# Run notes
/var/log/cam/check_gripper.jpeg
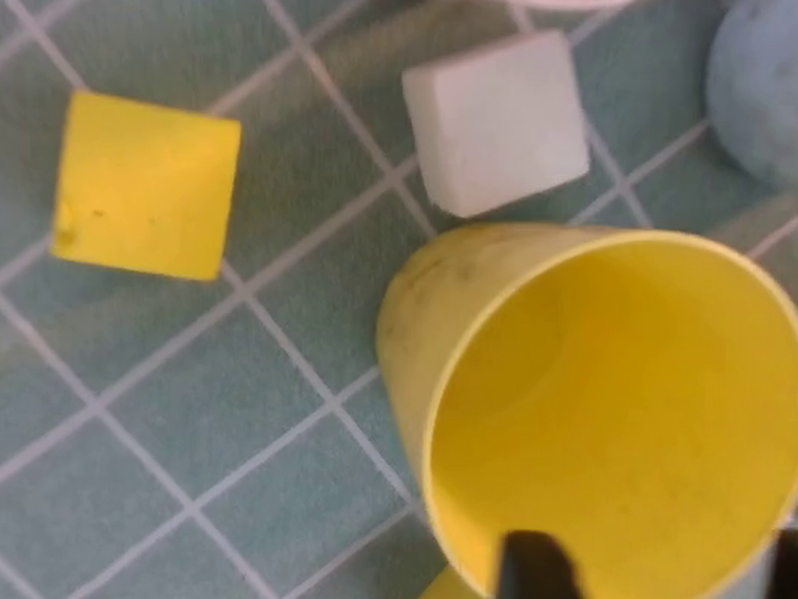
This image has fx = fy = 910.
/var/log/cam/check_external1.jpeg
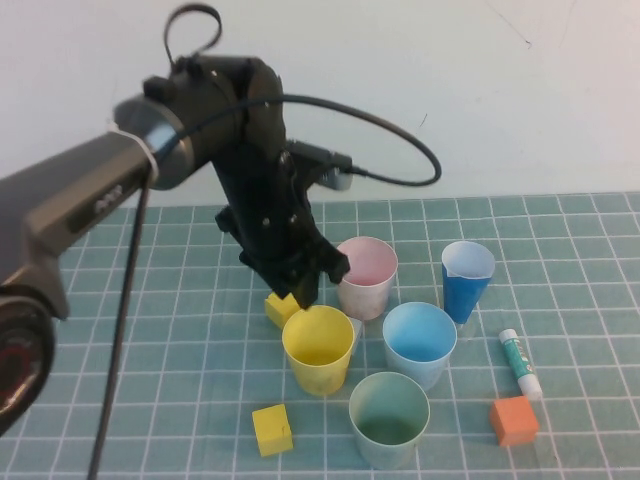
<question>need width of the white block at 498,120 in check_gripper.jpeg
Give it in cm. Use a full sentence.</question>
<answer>Edge to edge, the white block at 498,120 in check_gripper.jpeg spans 4.1 centimetres.</answer>
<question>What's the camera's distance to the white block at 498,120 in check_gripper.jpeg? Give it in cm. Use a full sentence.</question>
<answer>The estimated depth of the white block at 498,120 in check_gripper.jpeg from the camera is 21.4 centimetres.</answer>
